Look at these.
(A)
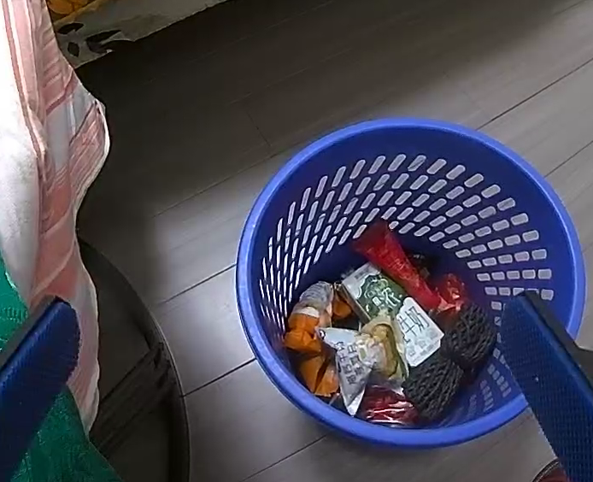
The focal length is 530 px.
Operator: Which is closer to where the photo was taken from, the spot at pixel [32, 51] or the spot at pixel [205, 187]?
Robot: Pretty sure it's the spot at pixel [32, 51].
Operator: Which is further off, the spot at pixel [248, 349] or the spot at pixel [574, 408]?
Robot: The spot at pixel [248, 349] is further.
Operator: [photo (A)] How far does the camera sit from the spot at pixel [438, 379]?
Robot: Maybe 486mm.
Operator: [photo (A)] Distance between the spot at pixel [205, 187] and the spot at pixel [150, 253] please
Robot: Around 116mm.
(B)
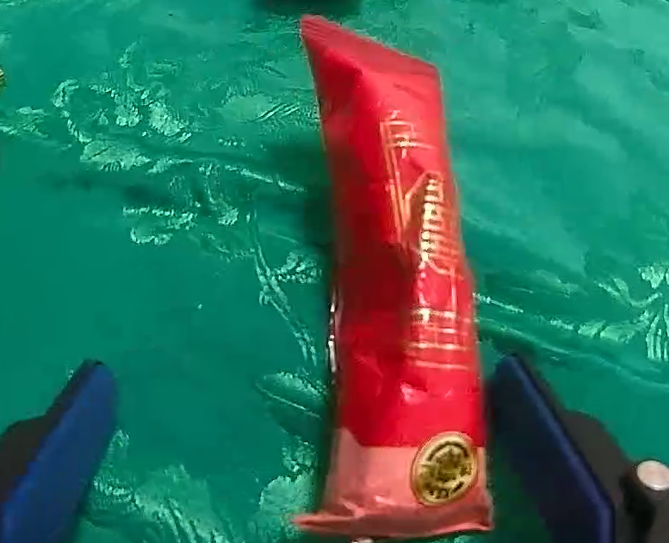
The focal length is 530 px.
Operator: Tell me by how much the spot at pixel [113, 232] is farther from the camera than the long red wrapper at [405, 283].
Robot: by 41mm
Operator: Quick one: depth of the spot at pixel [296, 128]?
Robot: Looks like 163mm.
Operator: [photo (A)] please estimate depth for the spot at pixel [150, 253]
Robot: 658mm.
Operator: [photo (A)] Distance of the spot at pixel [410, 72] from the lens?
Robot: 764mm, roughly.
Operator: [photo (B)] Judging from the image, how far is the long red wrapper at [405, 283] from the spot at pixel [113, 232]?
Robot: Around 86mm.
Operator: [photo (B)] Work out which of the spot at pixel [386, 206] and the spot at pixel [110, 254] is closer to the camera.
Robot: The spot at pixel [386, 206], I think.
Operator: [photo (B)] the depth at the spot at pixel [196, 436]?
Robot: 109mm from the camera.
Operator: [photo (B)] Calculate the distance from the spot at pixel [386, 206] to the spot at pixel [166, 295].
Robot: It's about 61mm.
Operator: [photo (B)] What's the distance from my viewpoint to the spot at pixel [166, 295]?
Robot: I'd estimate 128mm.
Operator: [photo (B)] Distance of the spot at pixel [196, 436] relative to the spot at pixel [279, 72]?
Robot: I'd say 130mm.
